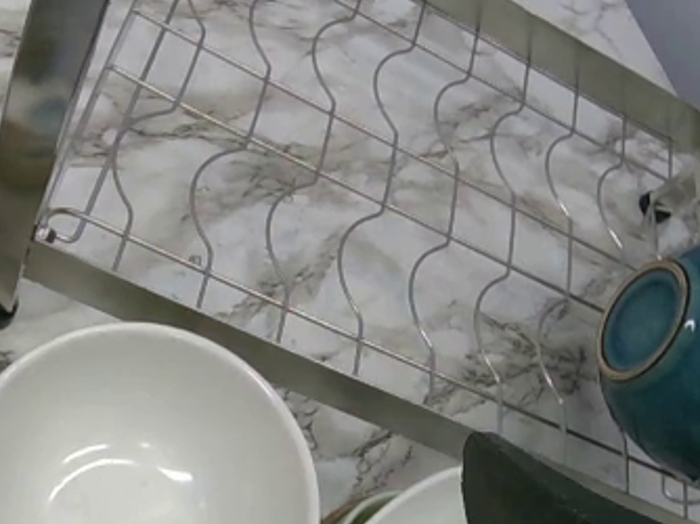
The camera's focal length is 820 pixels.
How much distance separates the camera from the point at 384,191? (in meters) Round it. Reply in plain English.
It's roughly 0.50 m from the lens.
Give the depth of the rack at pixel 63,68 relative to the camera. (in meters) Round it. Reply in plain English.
Roughly 0.24 m from the viewpoint.
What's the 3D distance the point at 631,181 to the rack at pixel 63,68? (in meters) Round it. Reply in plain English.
The distance is about 0.48 m.
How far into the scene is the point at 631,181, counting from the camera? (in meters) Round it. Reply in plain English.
Looks like 0.62 m.
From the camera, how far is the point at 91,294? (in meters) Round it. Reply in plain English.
0.30 m or so.
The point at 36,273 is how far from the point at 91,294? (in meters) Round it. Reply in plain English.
Just about 0.02 m.
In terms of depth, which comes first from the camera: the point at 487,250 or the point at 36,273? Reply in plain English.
The point at 36,273 is in front.
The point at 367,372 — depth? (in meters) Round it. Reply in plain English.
That's 0.43 m.
